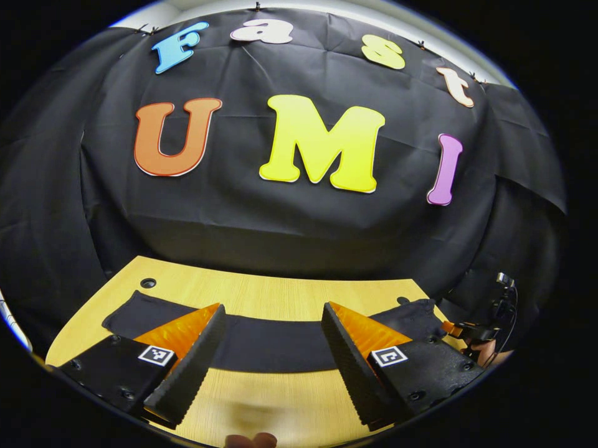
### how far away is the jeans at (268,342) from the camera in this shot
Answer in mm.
349 mm

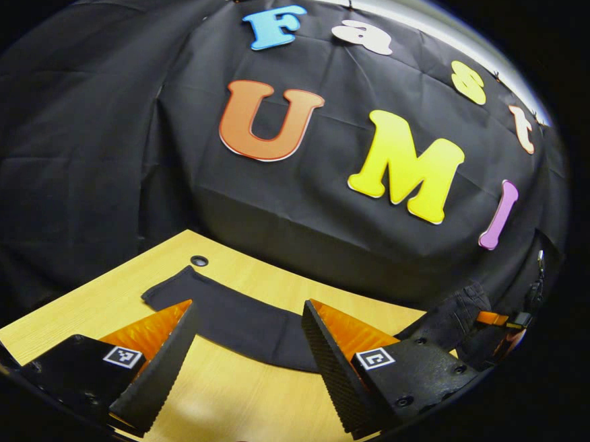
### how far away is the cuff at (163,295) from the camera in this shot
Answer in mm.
349 mm

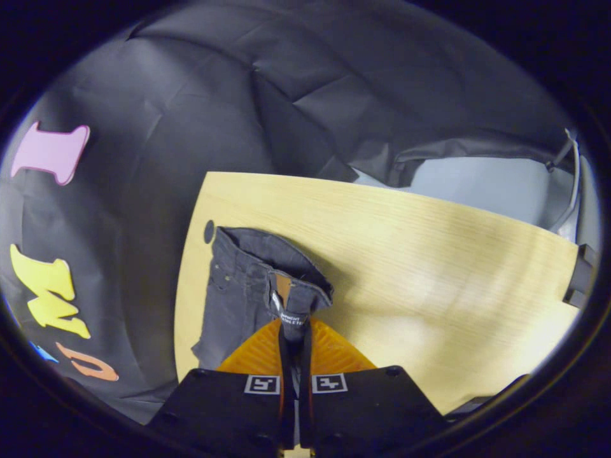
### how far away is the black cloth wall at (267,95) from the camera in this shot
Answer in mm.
531 mm

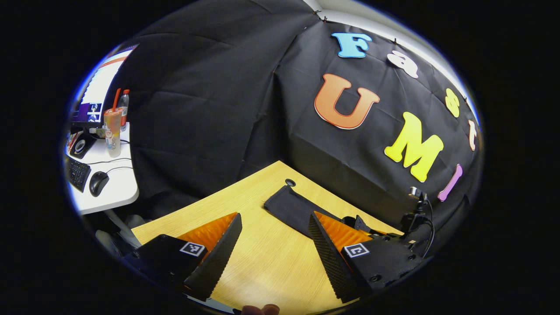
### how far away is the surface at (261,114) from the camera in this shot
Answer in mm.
761 mm

